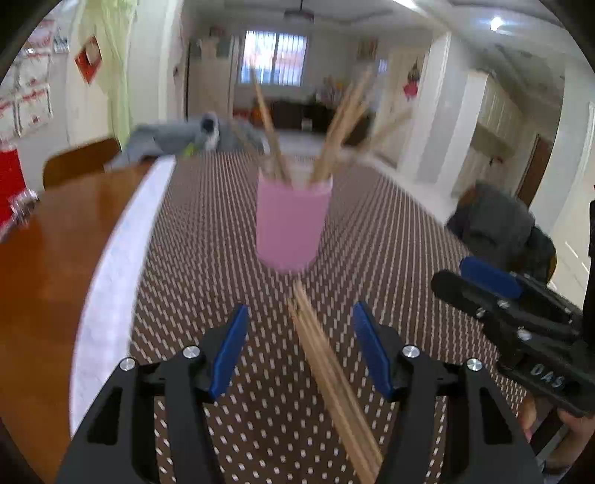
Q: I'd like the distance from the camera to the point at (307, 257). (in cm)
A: 26.8 cm
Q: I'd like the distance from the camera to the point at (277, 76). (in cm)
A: 358.1 cm
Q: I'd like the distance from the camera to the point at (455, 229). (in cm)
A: 68.0 cm
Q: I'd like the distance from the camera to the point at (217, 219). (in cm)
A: 33.0 cm
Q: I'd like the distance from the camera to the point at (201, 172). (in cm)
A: 45.7 cm
